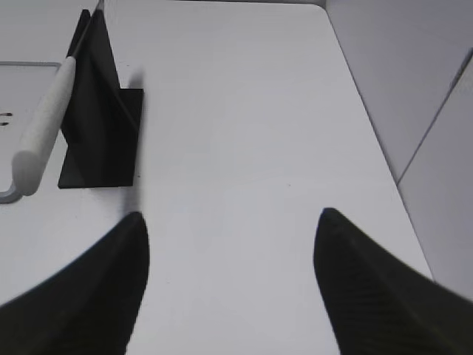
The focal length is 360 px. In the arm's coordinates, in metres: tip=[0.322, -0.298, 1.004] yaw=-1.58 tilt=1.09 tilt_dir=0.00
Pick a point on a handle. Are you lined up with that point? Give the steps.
Handle: at (45, 125)
Where the gripper would land if it went straight down: below the image
Gap right in the image ≈ -0.133 m
Gap up in the image ≈ 0.129 m
Image right, in the arm's axes = (cos(yaw), sin(yaw)) = (cos(-1.58), sin(-1.58)) = (-0.009, -1.000)
Image up, in the arm's axes = (-sin(yaw), cos(yaw)) = (1.000, -0.009)
Move = gap right × image right + gap up × image up = -0.133 × (-0.009, -1.000) + 0.129 × (1.000, -0.009) = (0.130, 0.132) m
New position = tip + move = (0.322, -0.298) + (0.130, 0.132) = (0.452, -0.166) m
Length of the move = √(0.130² + 0.132²) = 0.185 m
Lined up (within 0.02 m)? 0.185 ≥ 0.02, so no
